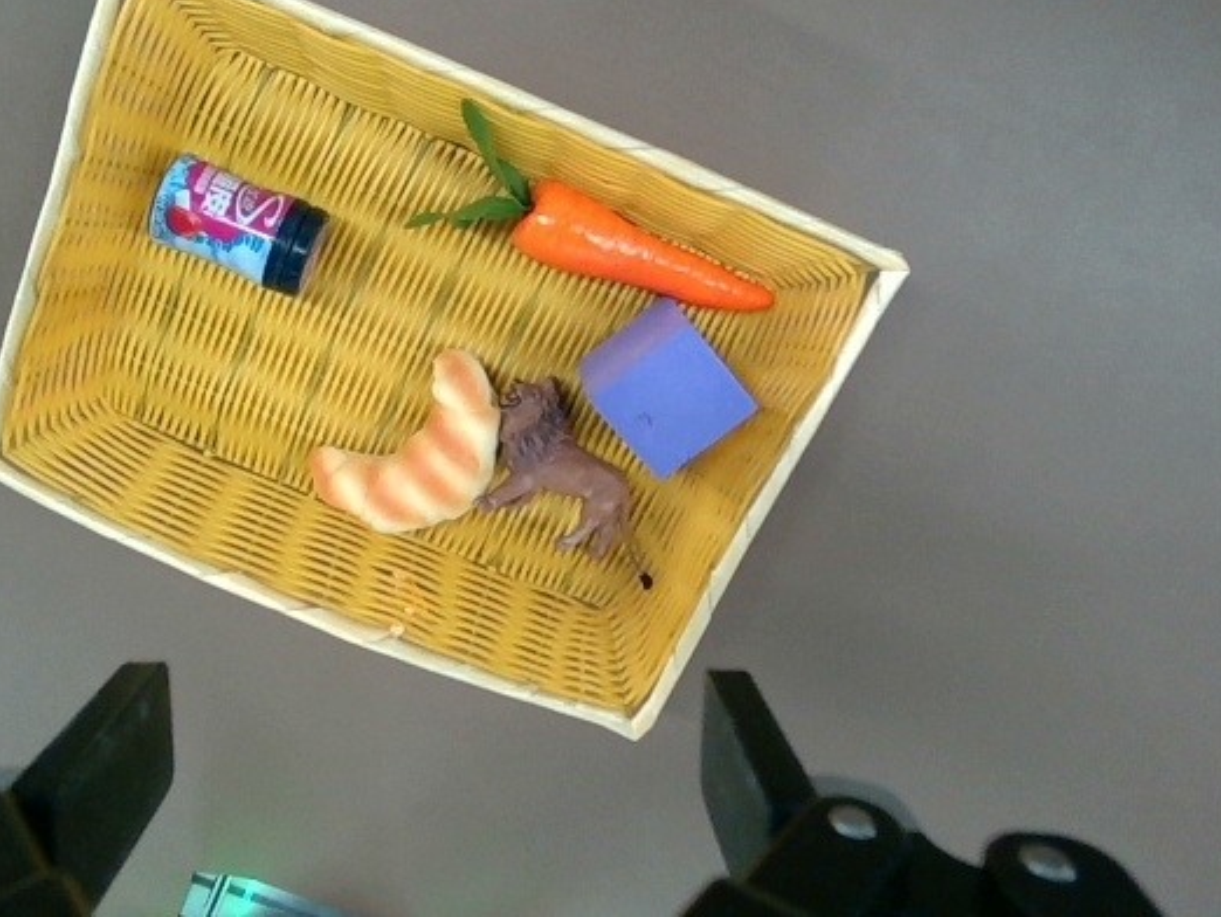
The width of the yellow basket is 38.0 cm.
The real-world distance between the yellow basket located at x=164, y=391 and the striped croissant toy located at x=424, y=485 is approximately 16.0 cm.
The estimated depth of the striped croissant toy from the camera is 48.5 cm.
